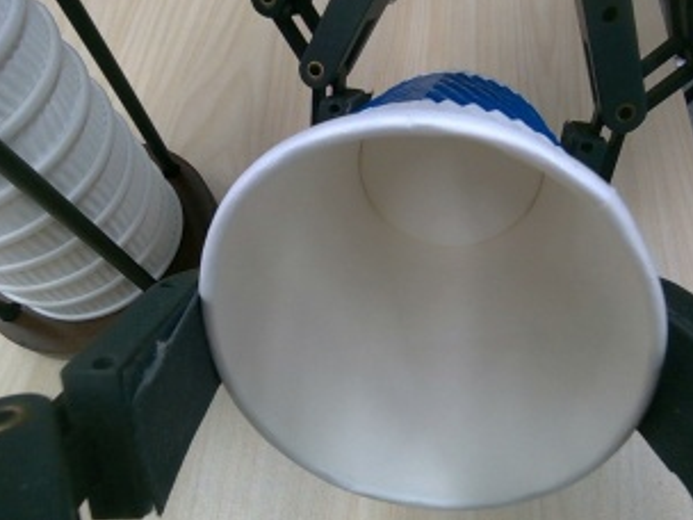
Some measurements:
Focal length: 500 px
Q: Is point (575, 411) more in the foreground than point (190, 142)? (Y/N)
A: Y
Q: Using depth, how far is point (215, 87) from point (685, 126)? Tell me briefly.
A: Looks like 0.251m.
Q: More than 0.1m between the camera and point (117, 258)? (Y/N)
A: Y
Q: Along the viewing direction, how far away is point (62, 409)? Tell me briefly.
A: Maybe 0.067m.
